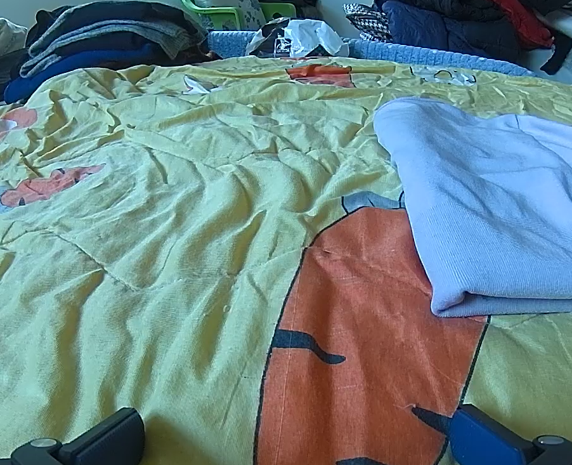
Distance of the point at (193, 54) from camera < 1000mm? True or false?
True.
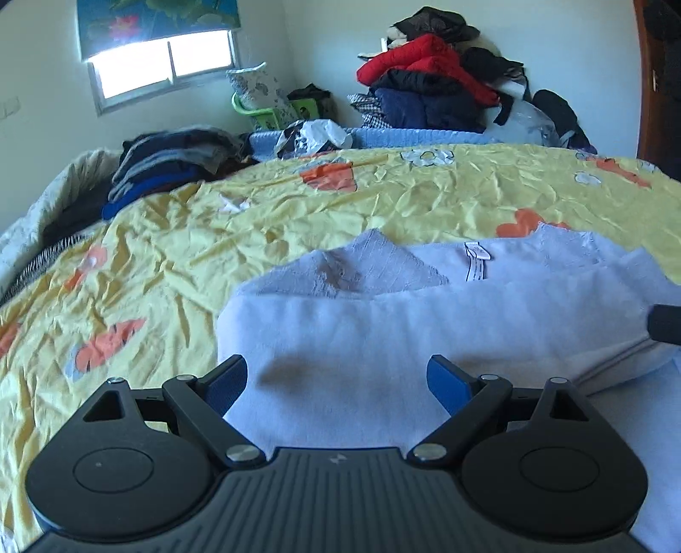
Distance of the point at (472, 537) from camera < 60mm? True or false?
True.
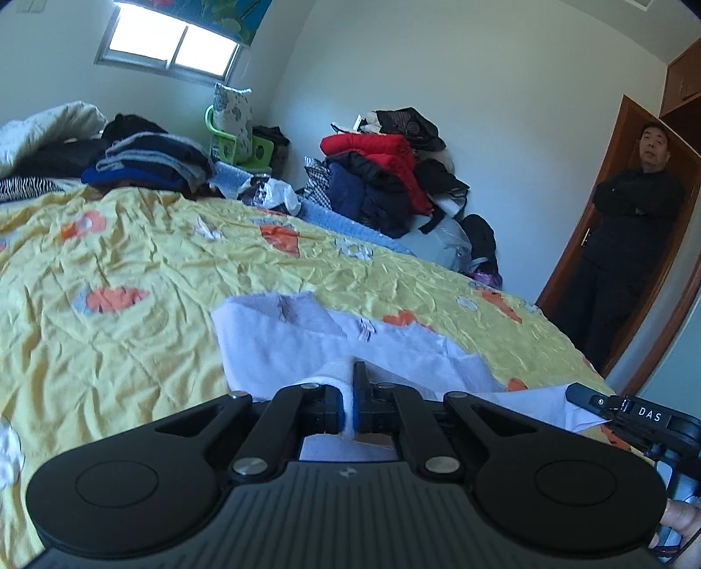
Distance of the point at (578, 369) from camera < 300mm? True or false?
False.
